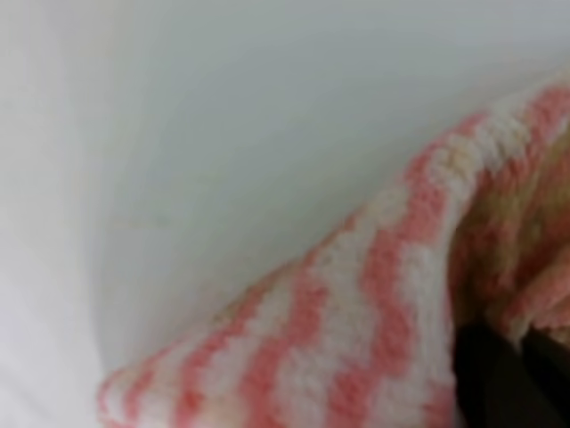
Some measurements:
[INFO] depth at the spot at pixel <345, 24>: 16cm
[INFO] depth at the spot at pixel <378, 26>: 16cm
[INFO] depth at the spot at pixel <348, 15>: 16cm
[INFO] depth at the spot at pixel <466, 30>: 16cm
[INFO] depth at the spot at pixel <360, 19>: 16cm
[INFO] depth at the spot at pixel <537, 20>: 16cm
